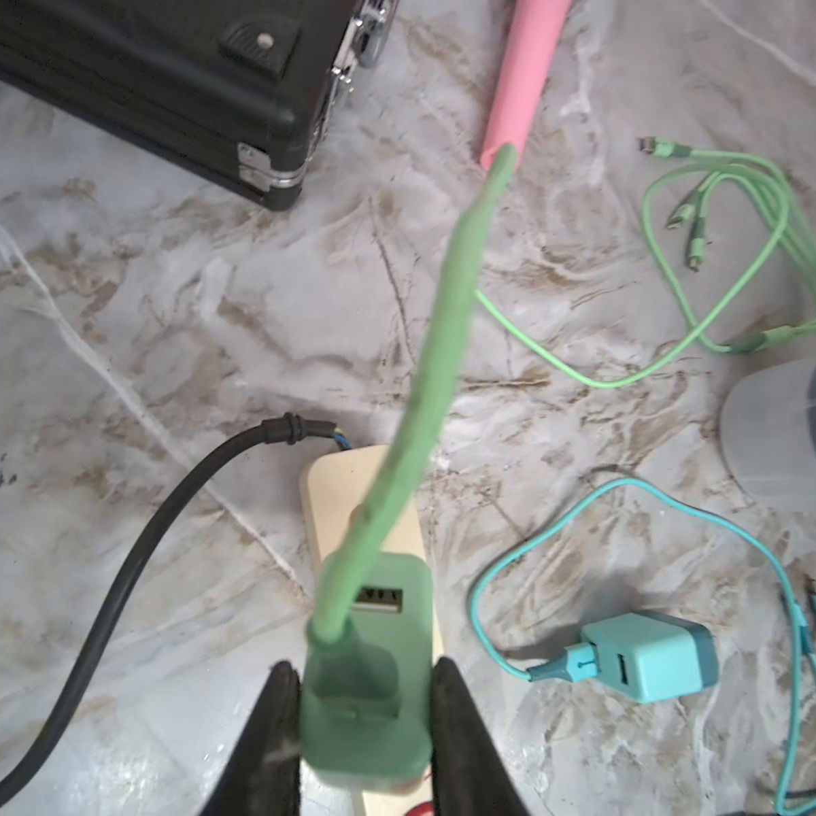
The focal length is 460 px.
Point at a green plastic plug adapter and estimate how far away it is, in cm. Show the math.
Position in the image: (366, 735)
Edges: (305, 671), (430, 671)
Span in the image = 430 - 305 = 125 px
Actual span ~ 2.0 cm
Distance from the camera = focal length * actual span / span in the image = 460 * 2.0 / 125 = 7.4 cm
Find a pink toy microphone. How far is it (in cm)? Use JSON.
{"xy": [511, 114], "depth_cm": 25.2}
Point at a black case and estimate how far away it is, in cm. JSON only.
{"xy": [212, 80], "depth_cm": 17.0}
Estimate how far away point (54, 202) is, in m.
0.208
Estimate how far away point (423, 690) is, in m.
0.074
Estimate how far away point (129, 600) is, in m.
0.195
